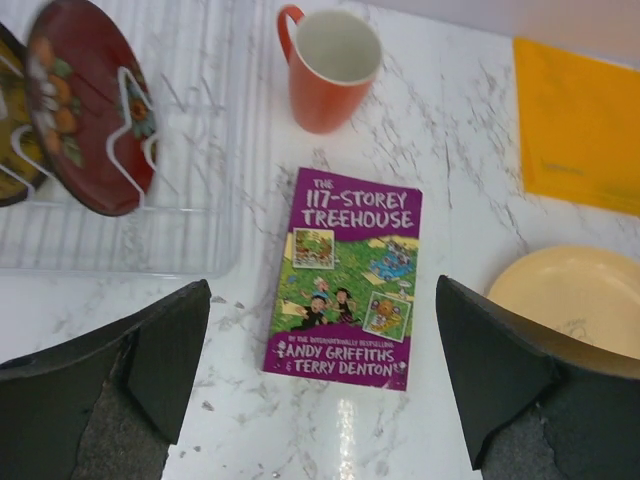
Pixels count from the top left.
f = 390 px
how far away is the rack located at (x=215, y=149) from the camera in this shot Answer: 15.8 inches.
Tell me the distance from the camera to pixel (x=336, y=175). Answer: 15.5 inches.
Of pixel (x=144, y=460) and pixel (x=312, y=457), which is a longer way from the camera? Answer: Pixel (x=312, y=457).
Relative to pixel (x=53, y=387), how far back does pixel (x=325, y=113) sit? Answer: 12.4 inches.
Let me know the depth of pixel (x=439, y=44). Answer: 19.9 inches.
Say the depth of pixel (x=436, y=68). Answer: 19.4 inches.
Straight-line distance, the rack located at (x=215, y=149) to pixel (x=312, y=457)? Answer: 12.1 inches.
